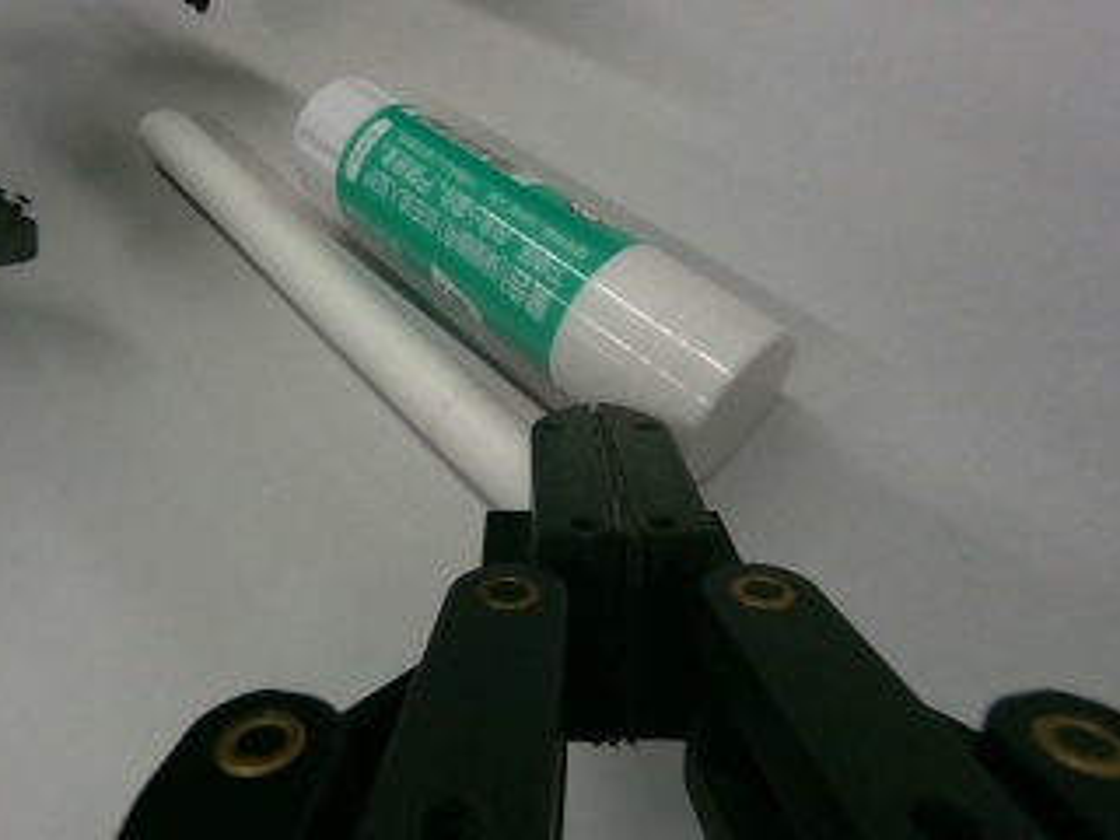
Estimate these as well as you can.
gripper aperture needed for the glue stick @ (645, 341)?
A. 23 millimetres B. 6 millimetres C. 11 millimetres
A. 23 millimetres
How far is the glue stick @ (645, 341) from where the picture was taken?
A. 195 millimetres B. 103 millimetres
B. 103 millimetres
